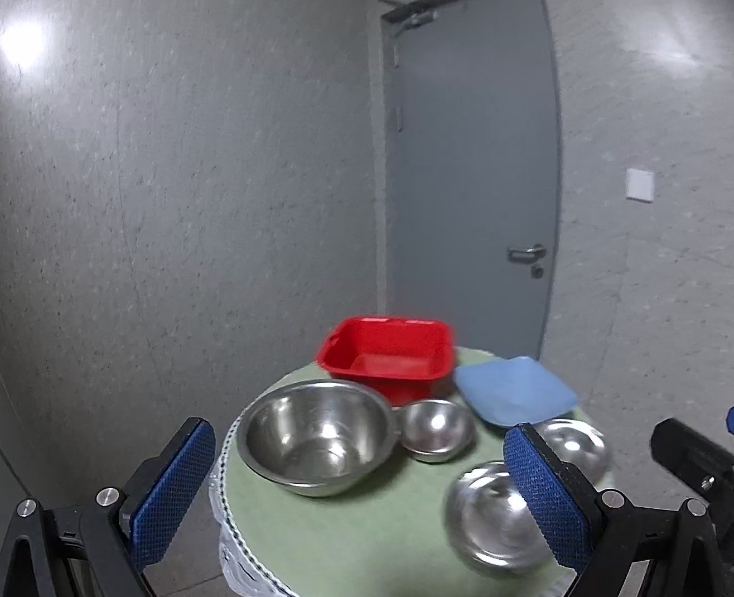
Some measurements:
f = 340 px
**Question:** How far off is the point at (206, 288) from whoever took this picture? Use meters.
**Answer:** The camera is 1.52 m from the point at (206, 288).

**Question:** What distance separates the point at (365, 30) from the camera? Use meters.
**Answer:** It's roughly 1.65 m from the lens.

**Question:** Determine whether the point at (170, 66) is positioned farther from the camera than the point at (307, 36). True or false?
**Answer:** false

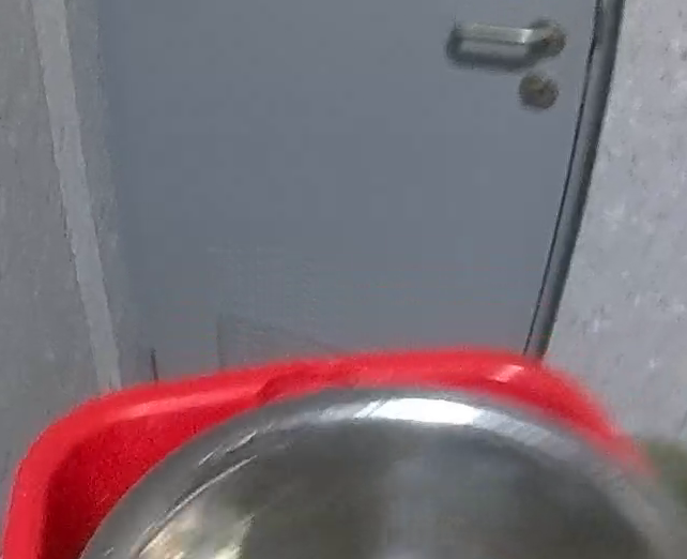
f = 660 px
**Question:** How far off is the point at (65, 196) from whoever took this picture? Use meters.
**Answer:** The camera is 1.38 m from the point at (65, 196).

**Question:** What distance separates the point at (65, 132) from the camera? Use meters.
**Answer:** It's roughly 1.30 m from the lens.

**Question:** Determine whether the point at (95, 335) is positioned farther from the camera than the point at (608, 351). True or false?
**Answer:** true

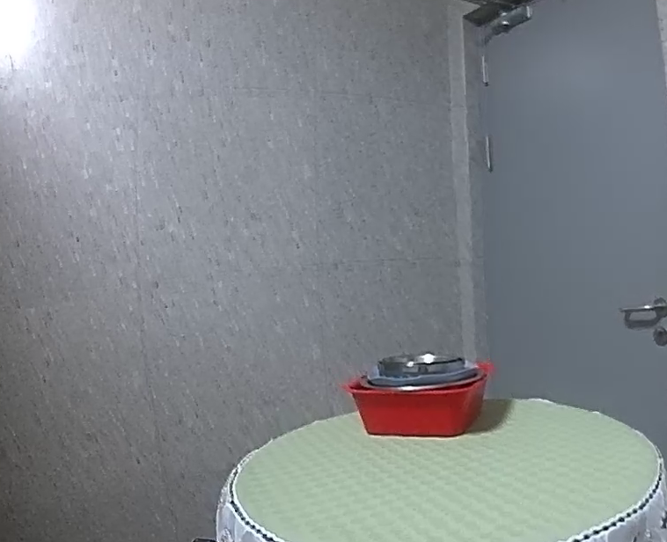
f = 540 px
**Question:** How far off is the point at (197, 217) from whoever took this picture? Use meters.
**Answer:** The camera is 1.93 m from the point at (197, 217).

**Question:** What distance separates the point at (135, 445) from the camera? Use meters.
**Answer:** It's roughly 1.78 m from the lens.

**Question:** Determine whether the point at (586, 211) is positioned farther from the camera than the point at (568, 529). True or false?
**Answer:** true

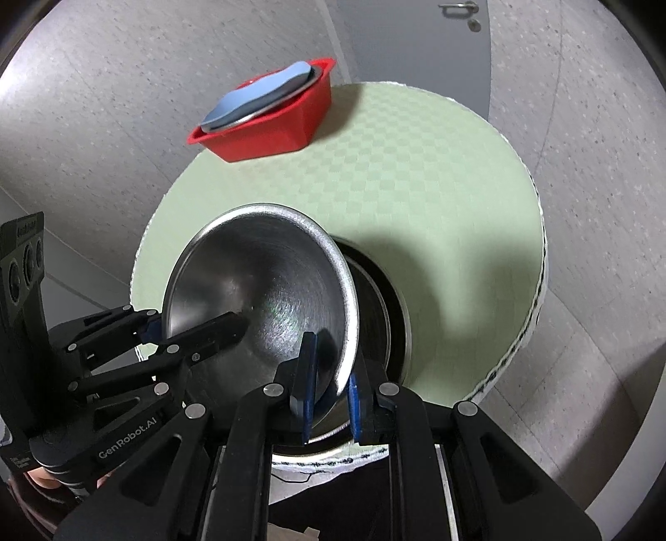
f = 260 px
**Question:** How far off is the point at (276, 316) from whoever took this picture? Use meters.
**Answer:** The camera is 0.15 m from the point at (276, 316).

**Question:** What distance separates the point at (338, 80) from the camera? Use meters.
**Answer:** It's roughly 1.15 m from the lens.

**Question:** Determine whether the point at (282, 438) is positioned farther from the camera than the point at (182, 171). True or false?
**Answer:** false

